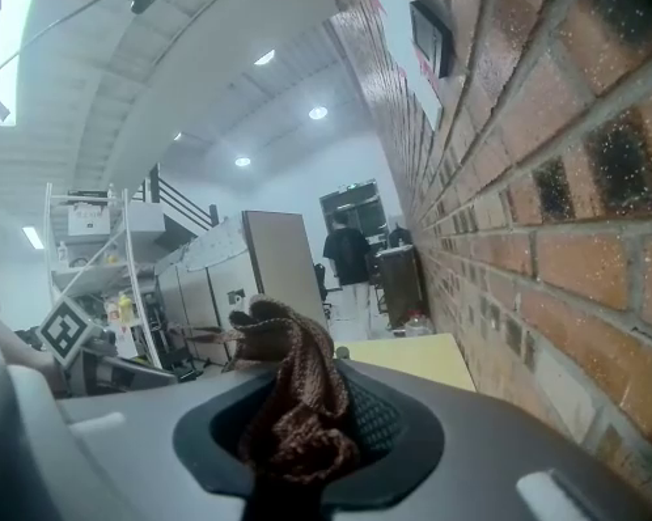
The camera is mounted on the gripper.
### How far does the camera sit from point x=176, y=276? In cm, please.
271

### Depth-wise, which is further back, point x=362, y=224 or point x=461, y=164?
point x=362, y=224

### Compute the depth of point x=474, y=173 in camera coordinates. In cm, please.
25

